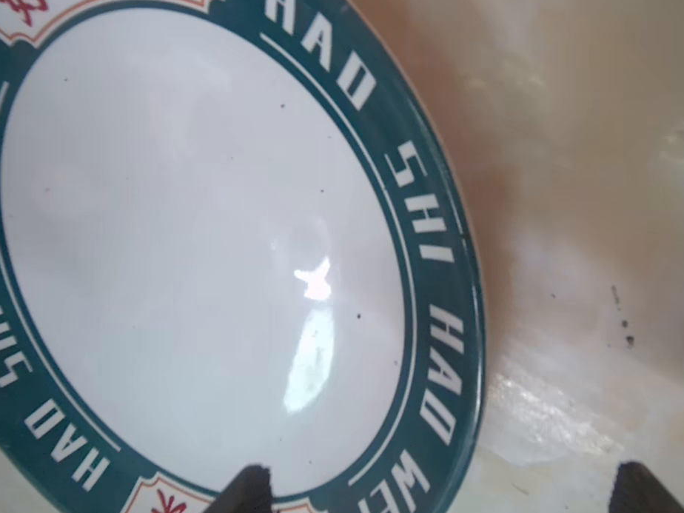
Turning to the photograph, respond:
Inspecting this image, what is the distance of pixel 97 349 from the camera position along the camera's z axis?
0.182m

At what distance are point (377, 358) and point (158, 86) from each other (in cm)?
8.6

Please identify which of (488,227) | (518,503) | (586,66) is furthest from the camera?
(518,503)

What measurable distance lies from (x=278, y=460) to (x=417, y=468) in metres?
0.050

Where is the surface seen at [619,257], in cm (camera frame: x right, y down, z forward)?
(6.1, 0.0, 10.1)

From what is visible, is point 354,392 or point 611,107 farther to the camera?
point 354,392

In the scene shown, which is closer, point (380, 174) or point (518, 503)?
point (380, 174)

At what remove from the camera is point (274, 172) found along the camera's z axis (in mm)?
129

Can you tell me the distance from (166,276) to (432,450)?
0.091 m

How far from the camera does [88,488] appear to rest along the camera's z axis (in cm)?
19.1

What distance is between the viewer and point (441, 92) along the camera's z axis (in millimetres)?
108

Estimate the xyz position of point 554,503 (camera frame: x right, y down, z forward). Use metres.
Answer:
(0.057, 0.061, 0.130)

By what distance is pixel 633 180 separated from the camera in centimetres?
9.4

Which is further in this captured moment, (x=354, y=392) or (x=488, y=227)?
(x=354, y=392)

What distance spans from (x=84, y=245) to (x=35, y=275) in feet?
0.076

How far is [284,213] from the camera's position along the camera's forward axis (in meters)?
0.132

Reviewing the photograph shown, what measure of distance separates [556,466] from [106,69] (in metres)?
0.152

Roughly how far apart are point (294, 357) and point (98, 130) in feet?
0.263

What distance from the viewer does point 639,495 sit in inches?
2.98

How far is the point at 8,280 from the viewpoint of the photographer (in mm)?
185

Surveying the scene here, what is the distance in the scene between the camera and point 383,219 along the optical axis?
0.377ft

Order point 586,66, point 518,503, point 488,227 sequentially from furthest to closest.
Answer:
1. point 518,503
2. point 488,227
3. point 586,66

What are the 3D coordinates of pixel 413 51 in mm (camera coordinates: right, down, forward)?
(16, -43, 108)
